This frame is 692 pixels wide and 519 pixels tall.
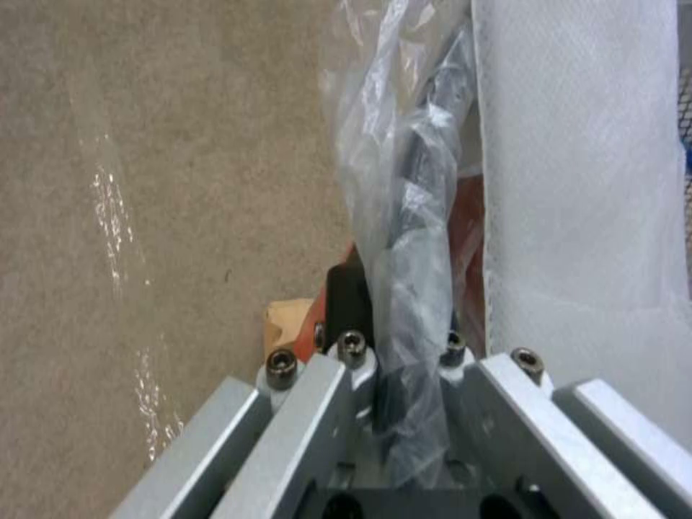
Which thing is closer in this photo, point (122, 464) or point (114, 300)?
point (122, 464)

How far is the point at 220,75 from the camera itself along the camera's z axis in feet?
1.850

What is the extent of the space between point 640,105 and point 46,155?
59.4 centimetres

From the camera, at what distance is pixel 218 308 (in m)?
0.448

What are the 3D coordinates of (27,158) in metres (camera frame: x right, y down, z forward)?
(-0.406, -0.093, 0.447)

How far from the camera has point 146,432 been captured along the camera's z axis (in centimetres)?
38.4

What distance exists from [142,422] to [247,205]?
0.240 m

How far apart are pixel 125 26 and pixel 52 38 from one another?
0.096 meters

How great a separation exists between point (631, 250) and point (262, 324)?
0.403m

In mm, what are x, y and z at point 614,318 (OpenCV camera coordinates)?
(83, 15, 109)

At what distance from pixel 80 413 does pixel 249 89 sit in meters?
0.403

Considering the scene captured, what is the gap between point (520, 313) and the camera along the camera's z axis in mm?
101

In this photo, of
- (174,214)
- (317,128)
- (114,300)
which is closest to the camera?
(114,300)

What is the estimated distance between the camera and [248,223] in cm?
49.7

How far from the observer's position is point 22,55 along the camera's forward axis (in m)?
0.492

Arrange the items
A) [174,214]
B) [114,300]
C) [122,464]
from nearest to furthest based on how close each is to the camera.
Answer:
[122,464]
[114,300]
[174,214]

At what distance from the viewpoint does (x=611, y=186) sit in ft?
0.337

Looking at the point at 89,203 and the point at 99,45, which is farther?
the point at 99,45

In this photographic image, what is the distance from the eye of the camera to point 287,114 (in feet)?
1.873

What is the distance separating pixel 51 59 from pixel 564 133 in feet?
2.147

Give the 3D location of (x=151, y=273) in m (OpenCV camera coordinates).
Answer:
(-0.244, 0.016, 0.440)

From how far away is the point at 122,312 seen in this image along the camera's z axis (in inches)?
16.43

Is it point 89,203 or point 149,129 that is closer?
point 89,203
